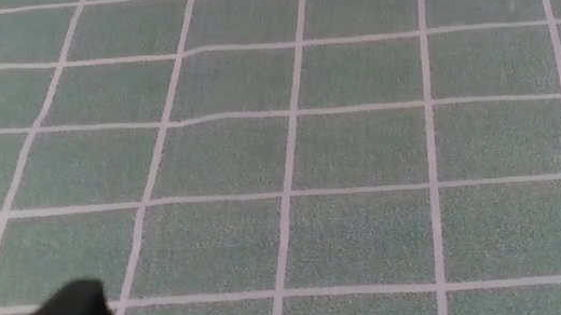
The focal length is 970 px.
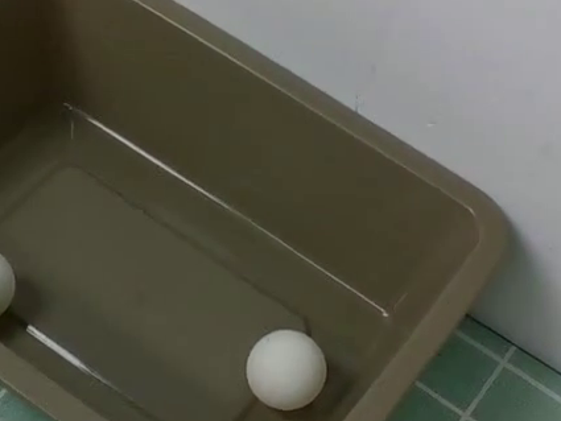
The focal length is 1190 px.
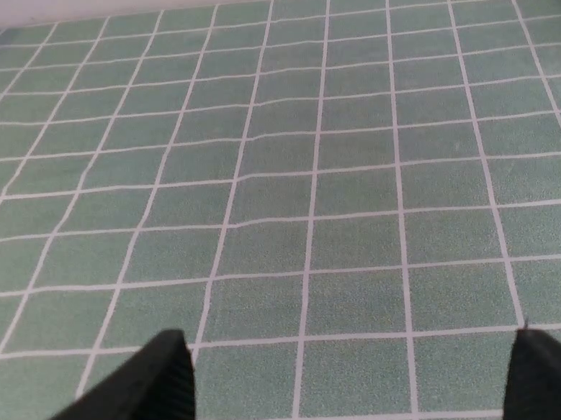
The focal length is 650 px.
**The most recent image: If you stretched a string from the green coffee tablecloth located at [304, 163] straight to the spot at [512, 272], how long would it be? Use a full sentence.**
Going straight from the green coffee tablecloth located at [304, 163] to the spot at [512, 272] covers 14.1 cm.

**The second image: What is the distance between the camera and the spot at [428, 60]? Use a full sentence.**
From the lens, the spot at [428, 60] is about 56.8 cm away.

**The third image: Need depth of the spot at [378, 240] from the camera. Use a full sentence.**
The spot at [378, 240] has a depth from the camera of 32.7 cm.

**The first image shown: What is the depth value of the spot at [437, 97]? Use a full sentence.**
The depth of the spot at [437, 97] is 34.2 cm.

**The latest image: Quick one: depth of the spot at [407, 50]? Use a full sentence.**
The spot at [407, 50] appears at a camera distance of 46.2 cm.

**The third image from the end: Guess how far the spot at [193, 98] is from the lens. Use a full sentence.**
The picture puts the spot at [193, 98] at a depth of 36.3 cm.

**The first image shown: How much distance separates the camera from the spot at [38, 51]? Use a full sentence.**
The spot at [38, 51] is at a depth of 39.8 cm.

